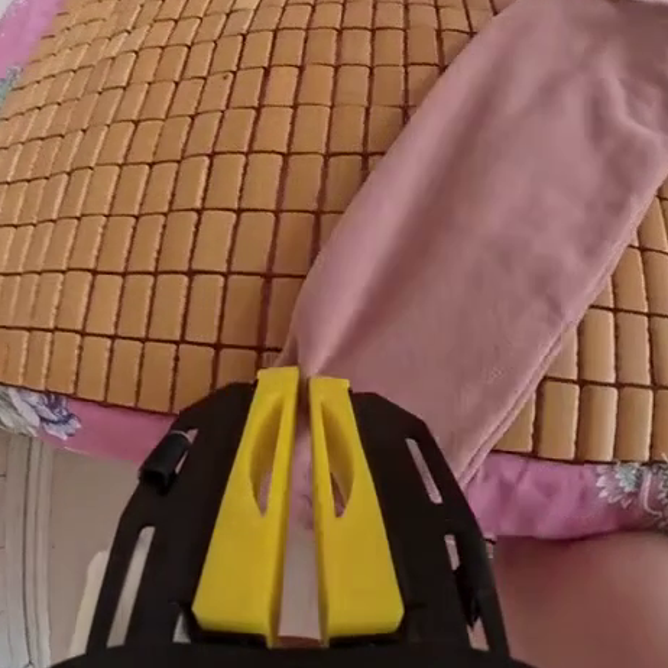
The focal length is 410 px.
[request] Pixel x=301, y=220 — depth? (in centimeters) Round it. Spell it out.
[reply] Twenty-six centimetres.
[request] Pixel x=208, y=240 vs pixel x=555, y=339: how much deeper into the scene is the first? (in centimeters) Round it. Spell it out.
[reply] Four centimetres.
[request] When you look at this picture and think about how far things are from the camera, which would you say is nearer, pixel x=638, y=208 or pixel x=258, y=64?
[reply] Pixel x=638, y=208.
